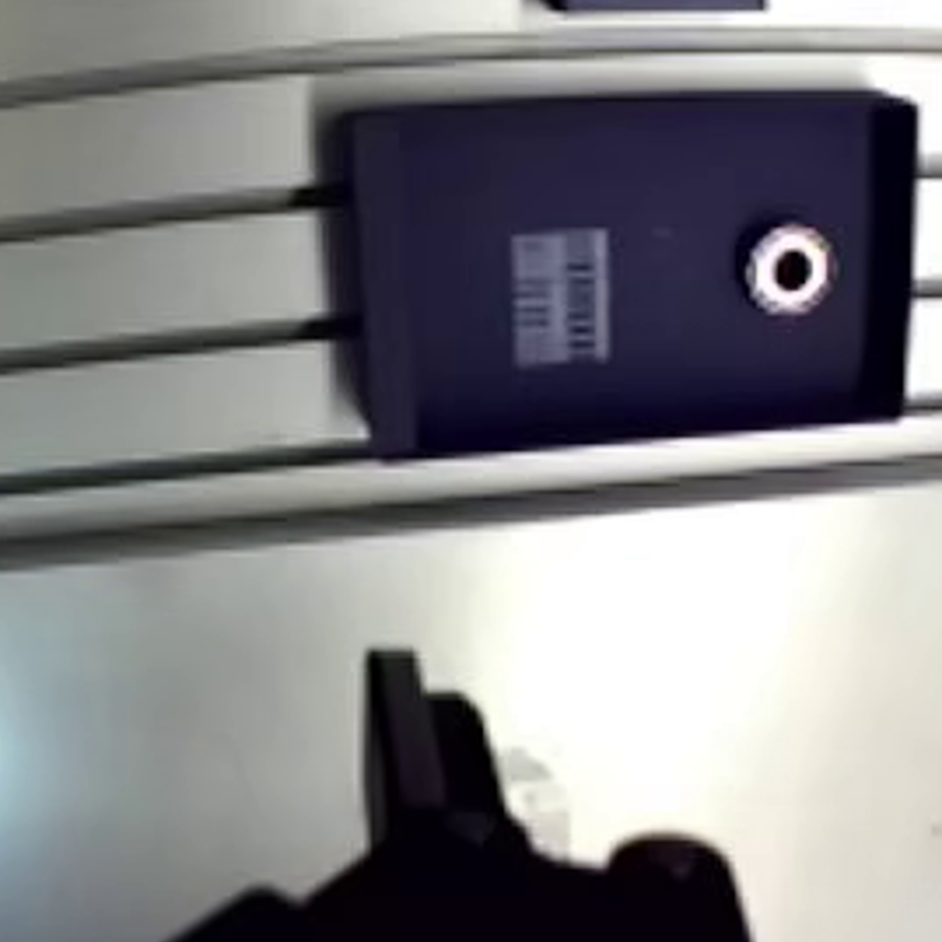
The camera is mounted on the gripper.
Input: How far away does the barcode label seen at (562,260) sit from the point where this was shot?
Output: 47.8 centimeters
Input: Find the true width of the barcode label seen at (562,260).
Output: 3.6 centimeters
